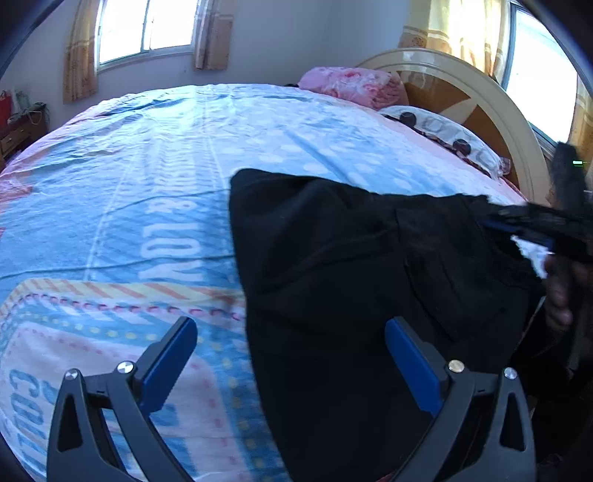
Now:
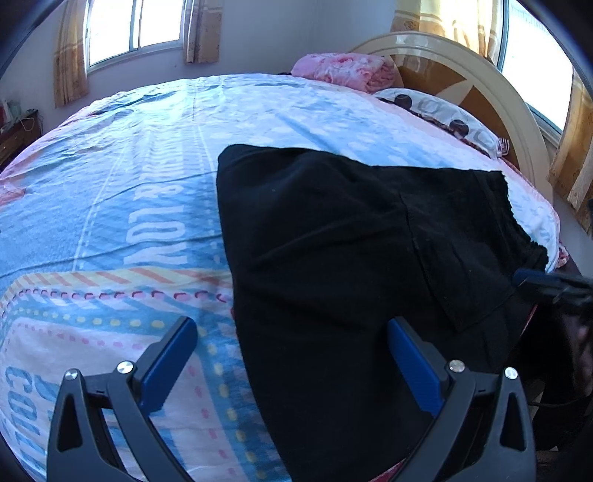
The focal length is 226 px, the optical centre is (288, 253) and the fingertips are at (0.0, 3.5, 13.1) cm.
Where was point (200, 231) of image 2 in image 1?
[214, 250]
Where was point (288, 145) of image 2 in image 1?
[297, 168]
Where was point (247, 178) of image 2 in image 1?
[258, 204]
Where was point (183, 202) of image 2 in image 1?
[197, 220]
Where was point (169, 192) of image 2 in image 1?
[183, 208]
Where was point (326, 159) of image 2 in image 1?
[330, 187]
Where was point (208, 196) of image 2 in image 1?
[221, 215]
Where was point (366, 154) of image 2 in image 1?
[372, 176]
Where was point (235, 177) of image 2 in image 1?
[246, 201]
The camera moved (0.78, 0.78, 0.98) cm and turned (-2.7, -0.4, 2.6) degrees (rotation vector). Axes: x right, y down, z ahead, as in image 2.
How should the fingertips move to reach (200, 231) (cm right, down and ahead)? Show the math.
Match in image 1: (214, 250)
Lens distortion: too large to triangulate
Depth ≈ 14.1 cm
Right of the camera ≈ -5.8 cm
Down from the camera ≈ -1.4 cm
Offset = (right, down, depth) - fingertips = (-5.8, -1.4, 14.1) - (0.0, 3.5, 13.1) = (-5.8, -4.9, 1.0) cm
Between the fingers? no
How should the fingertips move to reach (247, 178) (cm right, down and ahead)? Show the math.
Match in image 1: (258, 204)
Lens distortion: too large to triangulate
Depth ≈ 13.9 cm
Right of the camera ≈ -2.7 cm
Down from the camera ≈ -4.8 cm
Offset = (right, down, depth) - fingertips = (-2.7, -4.8, 13.9) - (0.0, 3.5, 13.1) = (-2.7, -8.3, 0.8) cm
Between the fingers? no
